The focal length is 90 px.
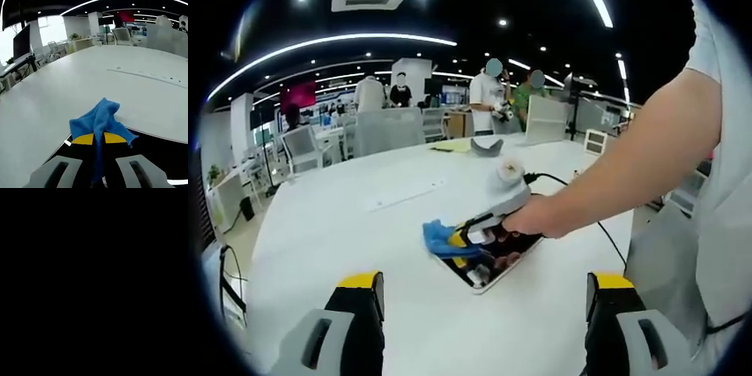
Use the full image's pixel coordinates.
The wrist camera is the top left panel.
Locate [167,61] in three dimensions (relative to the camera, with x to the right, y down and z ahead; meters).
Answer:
(0.407, -0.181, 0.366)

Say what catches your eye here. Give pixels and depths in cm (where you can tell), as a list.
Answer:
- blue cloth (99, 117): 12.7 cm
- monitor (21, 40)

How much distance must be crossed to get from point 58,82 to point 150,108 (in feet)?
0.94

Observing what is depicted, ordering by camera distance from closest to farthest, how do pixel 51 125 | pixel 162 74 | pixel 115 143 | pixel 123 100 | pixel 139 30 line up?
pixel 115 143, pixel 51 125, pixel 123 100, pixel 162 74, pixel 139 30

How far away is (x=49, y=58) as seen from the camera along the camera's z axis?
360.0cm

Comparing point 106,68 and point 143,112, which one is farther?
point 106,68

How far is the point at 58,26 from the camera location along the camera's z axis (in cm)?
374.6

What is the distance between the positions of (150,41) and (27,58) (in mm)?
1005

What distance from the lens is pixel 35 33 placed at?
302.5cm

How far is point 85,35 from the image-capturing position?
5.28 m

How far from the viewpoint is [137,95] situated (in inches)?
7.70

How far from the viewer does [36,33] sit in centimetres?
307.5

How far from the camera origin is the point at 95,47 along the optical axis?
85.5cm

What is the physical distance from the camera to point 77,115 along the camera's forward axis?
0.17m

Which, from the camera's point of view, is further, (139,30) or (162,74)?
(139,30)

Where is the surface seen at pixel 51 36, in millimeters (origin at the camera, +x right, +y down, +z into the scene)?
(-2202, -2983, 3713)

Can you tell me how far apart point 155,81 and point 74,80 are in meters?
0.26

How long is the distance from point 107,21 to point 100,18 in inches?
13.95
